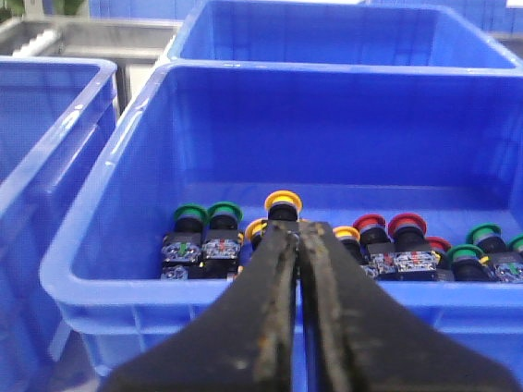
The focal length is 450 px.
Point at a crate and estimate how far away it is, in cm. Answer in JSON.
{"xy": [223, 29], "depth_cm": 77.2}
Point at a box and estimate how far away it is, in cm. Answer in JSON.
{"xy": [465, 151], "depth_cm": 56.3}
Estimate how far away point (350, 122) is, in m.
0.532
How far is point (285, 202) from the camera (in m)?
0.458
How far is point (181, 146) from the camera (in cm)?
52.5
